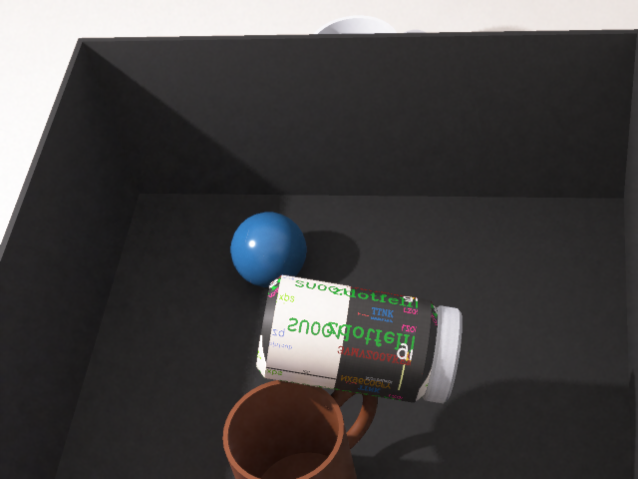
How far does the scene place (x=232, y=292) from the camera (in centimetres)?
93.7

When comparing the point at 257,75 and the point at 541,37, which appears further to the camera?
the point at 257,75

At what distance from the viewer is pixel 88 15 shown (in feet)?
3.879

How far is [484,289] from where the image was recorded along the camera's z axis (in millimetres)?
907

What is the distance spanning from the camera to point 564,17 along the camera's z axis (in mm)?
1087

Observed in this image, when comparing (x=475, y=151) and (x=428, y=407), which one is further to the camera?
(x=475, y=151)

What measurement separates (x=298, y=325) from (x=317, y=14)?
0.485m

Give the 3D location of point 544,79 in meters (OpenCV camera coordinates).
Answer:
(0.158, -0.112, 0.859)

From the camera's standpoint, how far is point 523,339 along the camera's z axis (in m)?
0.874

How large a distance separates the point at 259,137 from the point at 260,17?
0.238 metres

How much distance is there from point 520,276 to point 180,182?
0.943ft

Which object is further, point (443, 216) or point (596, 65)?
point (443, 216)

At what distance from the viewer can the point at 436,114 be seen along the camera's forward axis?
0.900m

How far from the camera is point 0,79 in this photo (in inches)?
44.88

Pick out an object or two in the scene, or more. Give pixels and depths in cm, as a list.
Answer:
- ball [268,248]: 89.4 cm

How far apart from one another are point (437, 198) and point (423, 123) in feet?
0.271

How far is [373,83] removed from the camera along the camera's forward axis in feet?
2.900

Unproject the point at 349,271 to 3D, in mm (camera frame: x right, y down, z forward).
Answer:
(23, 25, 935)
